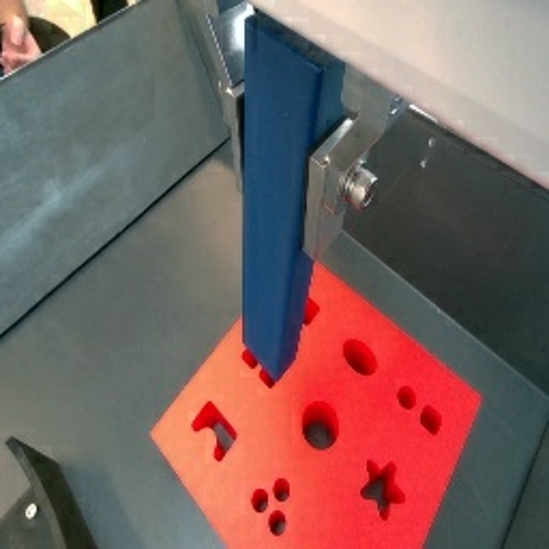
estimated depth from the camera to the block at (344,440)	30.9 centimetres
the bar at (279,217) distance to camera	13.9 centimetres
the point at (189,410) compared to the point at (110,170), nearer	the point at (189,410)
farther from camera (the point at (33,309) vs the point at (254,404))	the point at (33,309)
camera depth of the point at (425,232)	40.2 centimetres
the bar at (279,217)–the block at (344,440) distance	22.6 centimetres
